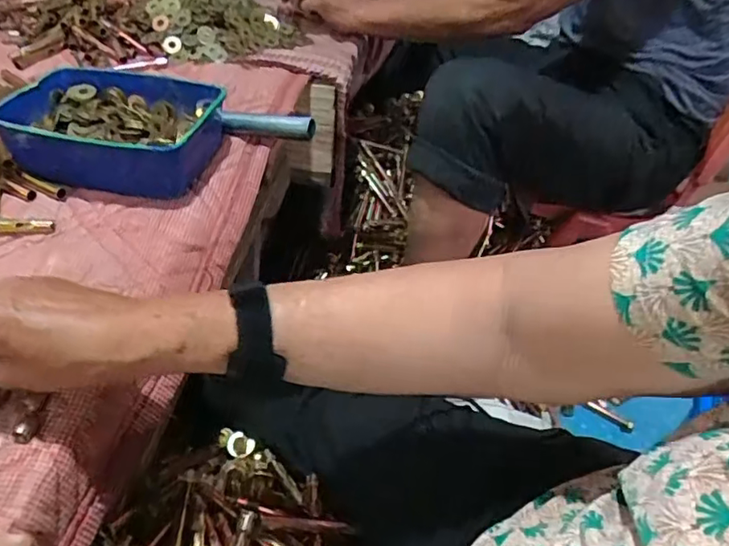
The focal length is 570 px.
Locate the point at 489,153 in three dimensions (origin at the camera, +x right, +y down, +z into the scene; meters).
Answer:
(0.175, -0.168, 0.816)

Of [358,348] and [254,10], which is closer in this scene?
[358,348]

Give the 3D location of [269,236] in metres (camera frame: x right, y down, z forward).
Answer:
(-0.179, -0.068, 1.054)

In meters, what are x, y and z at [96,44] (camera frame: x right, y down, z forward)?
(-0.374, -0.318, 0.766)

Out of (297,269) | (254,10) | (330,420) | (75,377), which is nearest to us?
(75,377)

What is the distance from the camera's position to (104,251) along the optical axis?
0.48 meters

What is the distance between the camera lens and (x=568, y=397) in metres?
0.37

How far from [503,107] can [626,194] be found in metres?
0.36

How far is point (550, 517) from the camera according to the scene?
1.212 feet

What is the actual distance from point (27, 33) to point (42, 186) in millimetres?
428

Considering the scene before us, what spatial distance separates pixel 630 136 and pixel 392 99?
0.48 m

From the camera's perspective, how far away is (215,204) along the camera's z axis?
1.831ft

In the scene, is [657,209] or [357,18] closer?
[357,18]

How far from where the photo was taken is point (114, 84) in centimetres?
60.2

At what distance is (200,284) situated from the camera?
19.81 inches

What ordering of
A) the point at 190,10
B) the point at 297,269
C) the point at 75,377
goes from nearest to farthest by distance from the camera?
the point at 75,377
the point at 190,10
the point at 297,269

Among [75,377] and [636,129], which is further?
[636,129]

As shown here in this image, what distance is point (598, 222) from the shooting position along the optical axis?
3.271 feet

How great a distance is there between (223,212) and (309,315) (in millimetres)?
247

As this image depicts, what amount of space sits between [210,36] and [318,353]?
63.5 centimetres

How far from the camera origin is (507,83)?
2.450 ft

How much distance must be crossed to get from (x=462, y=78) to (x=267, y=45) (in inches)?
12.48

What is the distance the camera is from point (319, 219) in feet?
3.49
